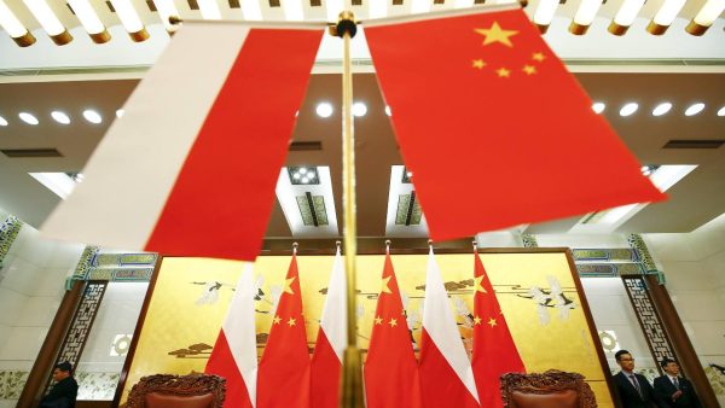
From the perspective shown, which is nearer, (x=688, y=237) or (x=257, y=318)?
(x=257, y=318)

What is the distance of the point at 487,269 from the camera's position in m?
4.54

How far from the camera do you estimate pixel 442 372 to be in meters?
3.52

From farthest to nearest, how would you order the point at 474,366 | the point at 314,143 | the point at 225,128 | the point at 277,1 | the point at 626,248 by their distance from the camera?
the point at 626,248 > the point at 314,143 > the point at 474,366 > the point at 277,1 > the point at 225,128

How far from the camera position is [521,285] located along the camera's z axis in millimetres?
4457

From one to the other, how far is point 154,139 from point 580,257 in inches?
274

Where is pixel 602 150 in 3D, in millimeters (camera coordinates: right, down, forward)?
(724, -162, 1123)

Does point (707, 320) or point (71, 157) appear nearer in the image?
point (71, 157)

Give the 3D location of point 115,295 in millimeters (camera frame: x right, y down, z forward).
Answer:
(-3962, 1463, 5969)

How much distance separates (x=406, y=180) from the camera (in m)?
5.47

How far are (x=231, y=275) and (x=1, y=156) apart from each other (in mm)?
3008

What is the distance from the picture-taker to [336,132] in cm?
400

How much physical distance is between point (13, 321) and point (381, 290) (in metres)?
5.93

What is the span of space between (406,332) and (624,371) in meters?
2.64

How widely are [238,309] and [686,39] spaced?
5182 millimetres

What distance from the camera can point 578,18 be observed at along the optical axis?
2477 mm

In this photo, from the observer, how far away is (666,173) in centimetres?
520

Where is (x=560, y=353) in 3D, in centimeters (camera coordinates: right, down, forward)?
(215, 163, 406)

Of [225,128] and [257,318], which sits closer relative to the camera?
[225,128]

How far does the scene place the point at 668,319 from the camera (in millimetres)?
5785

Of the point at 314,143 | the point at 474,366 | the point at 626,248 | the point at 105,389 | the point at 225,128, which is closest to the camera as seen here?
the point at 225,128

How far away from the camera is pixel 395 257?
464 centimetres

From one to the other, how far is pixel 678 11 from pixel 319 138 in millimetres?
3089
